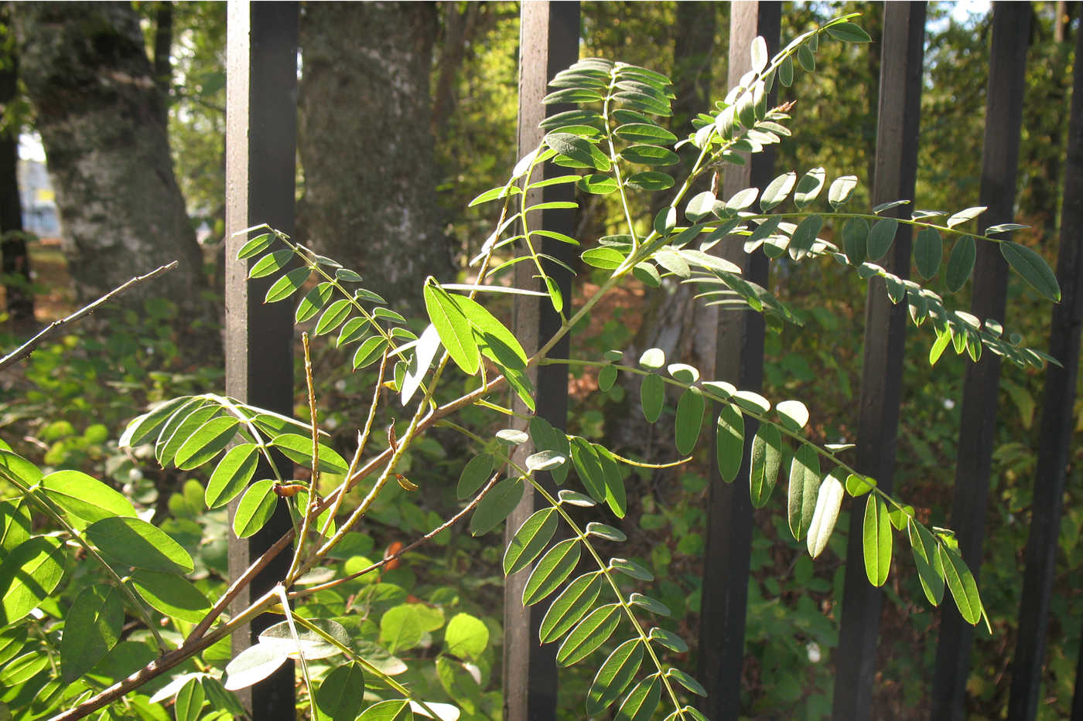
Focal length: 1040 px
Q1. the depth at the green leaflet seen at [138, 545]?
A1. Maybe 39.4 cm.

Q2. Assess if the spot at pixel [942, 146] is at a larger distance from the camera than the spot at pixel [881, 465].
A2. yep

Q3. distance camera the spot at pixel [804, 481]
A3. Maybe 39.7 cm.

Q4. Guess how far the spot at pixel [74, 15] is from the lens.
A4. About 51.2 cm.

